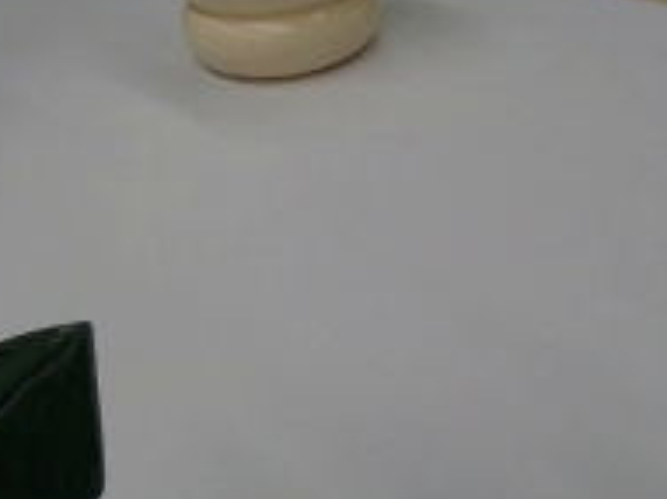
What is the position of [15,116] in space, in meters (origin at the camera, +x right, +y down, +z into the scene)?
(-0.158, -0.066, 0.393)

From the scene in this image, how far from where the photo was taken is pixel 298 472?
0.19m

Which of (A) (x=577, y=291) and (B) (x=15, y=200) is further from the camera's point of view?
(B) (x=15, y=200)

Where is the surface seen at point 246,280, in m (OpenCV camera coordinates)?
(-0.029, 0.011, 0.258)

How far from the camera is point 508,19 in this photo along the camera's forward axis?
0.40m

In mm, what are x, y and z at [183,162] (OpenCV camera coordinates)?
(-63, -37, 330)

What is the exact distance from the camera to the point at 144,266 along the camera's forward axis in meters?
0.27

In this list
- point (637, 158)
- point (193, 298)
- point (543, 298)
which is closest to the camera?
point (543, 298)

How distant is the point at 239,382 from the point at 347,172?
113 millimetres

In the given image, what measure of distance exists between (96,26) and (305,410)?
1.167ft

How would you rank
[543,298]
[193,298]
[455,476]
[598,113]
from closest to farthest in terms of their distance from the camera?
[455,476], [543,298], [193,298], [598,113]

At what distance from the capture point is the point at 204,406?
21.4 centimetres

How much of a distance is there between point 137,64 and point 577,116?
0.789ft

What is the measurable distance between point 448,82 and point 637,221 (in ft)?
0.44

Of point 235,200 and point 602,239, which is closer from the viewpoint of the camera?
point 602,239

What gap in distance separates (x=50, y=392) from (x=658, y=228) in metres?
0.22

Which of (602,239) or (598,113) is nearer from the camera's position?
(602,239)

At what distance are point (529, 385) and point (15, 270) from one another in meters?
0.19

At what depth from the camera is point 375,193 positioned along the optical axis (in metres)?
0.29

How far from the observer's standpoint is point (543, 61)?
0.36m

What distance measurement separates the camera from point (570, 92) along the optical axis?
0.33 meters

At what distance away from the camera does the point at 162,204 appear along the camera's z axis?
0.31m

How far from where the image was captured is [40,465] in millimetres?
78
